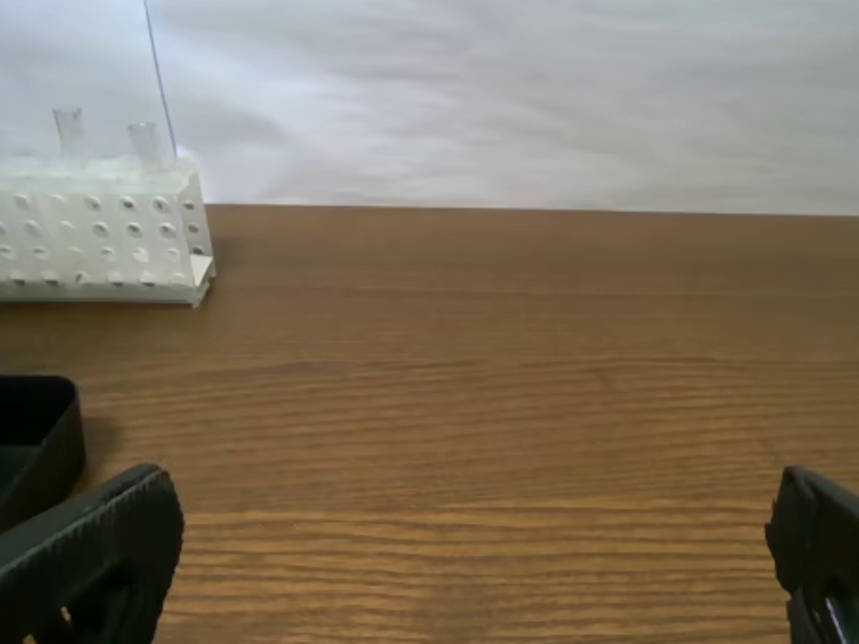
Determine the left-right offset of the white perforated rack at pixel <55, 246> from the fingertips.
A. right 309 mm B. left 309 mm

B

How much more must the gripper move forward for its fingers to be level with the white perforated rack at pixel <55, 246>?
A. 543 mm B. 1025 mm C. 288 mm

C

